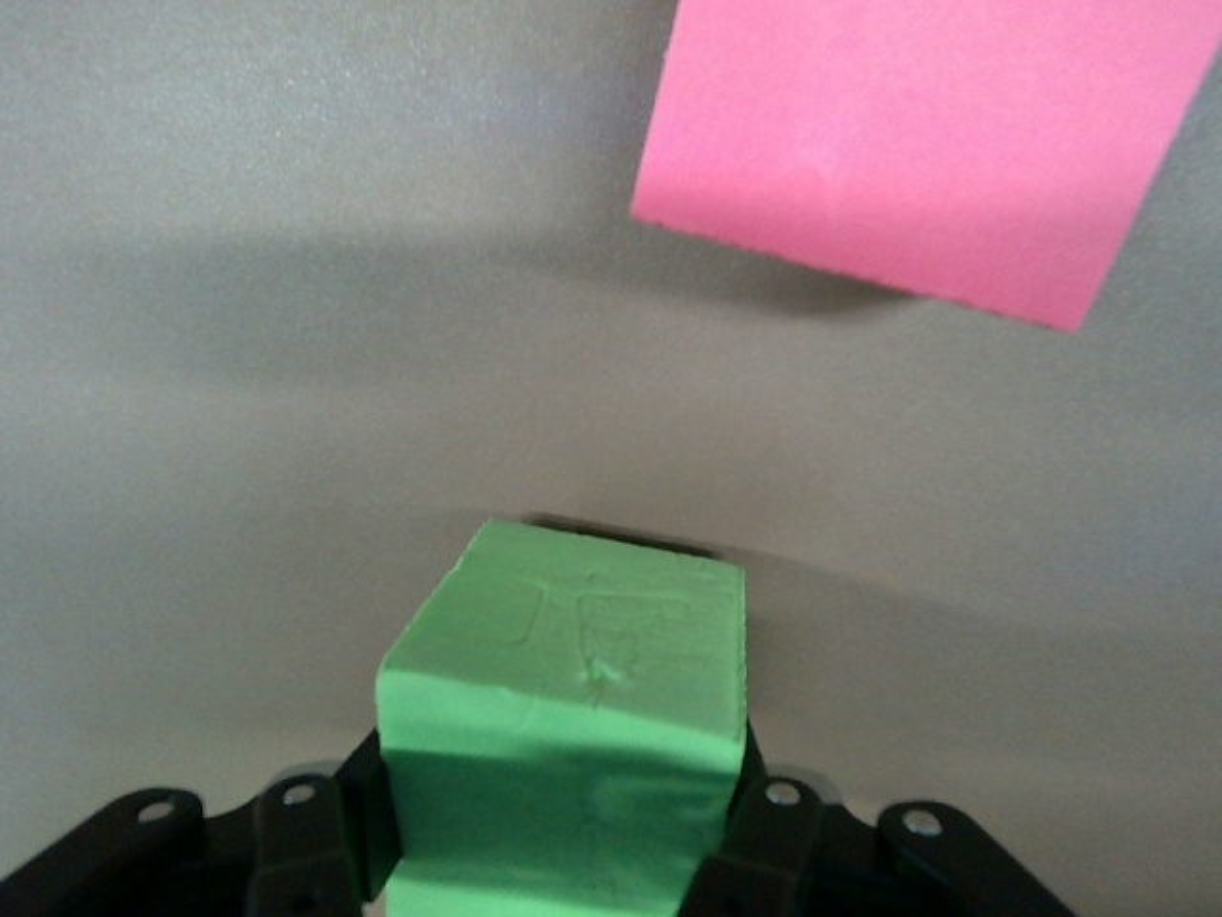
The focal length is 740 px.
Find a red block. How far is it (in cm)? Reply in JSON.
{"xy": [917, 134], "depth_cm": 8.8}
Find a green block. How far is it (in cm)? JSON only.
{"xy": [575, 669], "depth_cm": 12.2}
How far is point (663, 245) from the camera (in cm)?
15.4
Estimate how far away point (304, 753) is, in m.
0.221
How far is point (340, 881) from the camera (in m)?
0.088
